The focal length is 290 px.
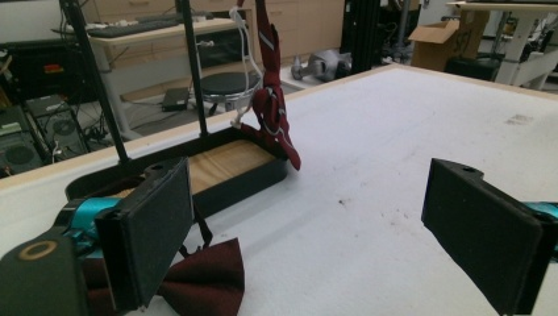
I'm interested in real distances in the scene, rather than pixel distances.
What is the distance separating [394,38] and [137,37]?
327.0cm

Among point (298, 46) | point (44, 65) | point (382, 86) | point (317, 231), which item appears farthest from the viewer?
point (298, 46)

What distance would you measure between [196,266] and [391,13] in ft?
13.081

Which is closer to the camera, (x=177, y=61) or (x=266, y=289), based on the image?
(x=266, y=289)

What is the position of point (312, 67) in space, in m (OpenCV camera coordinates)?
(0.297, -0.802, 2.540)

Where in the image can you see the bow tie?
(199, 279)

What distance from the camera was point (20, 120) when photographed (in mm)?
1190

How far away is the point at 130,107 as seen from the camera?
7.375 ft

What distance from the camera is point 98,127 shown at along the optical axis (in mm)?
1837

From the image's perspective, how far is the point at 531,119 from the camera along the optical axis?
1.406 ft

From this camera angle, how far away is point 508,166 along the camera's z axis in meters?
0.322

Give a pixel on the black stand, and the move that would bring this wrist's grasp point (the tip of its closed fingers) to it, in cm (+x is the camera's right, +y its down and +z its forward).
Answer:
[225, 166], offset (-6.9, 0.2, 20.4)

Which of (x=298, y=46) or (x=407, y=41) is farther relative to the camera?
(x=407, y=41)

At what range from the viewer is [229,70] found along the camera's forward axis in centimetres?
286.7

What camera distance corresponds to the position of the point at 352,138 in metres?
0.385

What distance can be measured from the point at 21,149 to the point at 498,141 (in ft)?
4.948

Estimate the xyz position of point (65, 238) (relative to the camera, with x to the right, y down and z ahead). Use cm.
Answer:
(-4.7, 1.8, 6.2)

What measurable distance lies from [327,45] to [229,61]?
1.320 meters

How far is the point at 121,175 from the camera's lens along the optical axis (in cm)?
29.2
